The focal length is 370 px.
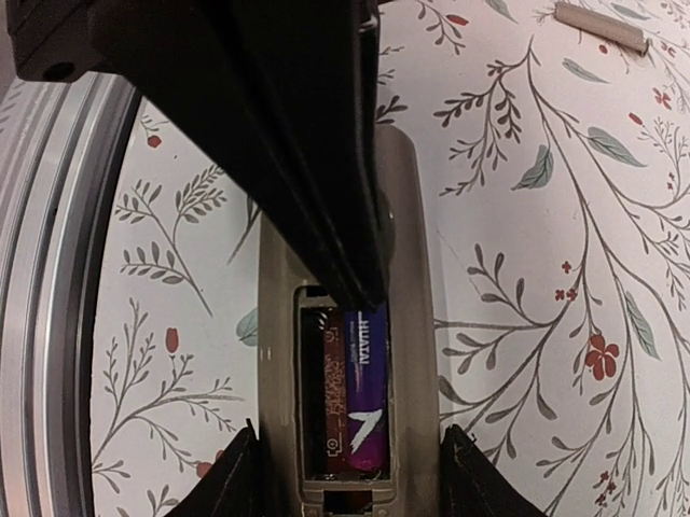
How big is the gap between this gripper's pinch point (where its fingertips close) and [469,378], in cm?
4.0

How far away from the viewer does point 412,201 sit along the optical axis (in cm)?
10.2

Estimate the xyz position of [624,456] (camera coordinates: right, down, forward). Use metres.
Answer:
(0.096, 0.069, 0.089)

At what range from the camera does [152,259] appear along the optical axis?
124 millimetres

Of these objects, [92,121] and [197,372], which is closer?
[197,372]

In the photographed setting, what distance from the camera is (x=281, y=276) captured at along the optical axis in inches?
3.74

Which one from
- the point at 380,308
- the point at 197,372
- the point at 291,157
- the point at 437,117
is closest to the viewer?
the point at 291,157

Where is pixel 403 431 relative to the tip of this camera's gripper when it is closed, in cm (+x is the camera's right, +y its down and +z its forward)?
(1.2, -1.0, -1.2)

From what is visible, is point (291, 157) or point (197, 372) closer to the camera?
point (291, 157)

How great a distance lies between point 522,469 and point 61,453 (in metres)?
0.176

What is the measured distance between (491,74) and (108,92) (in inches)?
7.63

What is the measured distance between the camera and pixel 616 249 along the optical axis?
0.111 meters

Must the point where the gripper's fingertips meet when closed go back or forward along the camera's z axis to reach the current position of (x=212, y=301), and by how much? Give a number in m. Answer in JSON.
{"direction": "forward", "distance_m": 0.024}

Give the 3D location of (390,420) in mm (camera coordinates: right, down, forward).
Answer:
(11, 40, 83)

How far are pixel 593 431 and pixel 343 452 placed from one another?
84mm

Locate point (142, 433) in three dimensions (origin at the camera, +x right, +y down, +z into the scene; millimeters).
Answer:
(-71, 62, 104)

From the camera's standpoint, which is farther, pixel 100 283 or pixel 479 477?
pixel 100 283

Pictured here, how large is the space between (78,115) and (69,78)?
0.434ft

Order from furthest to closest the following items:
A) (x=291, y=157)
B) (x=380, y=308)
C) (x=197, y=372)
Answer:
1. (x=197, y=372)
2. (x=380, y=308)
3. (x=291, y=157)

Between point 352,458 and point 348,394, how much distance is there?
1.6cm

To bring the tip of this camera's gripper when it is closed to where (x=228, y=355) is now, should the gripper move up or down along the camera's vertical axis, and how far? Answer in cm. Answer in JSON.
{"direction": "up", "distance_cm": 2.0}

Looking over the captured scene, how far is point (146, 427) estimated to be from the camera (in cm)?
10.5

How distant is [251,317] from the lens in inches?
4.52

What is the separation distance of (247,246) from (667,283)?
16.1 centimetres

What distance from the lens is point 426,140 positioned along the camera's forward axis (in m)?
0.130

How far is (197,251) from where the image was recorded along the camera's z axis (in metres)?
0.123

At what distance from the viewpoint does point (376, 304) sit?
3.15 inches
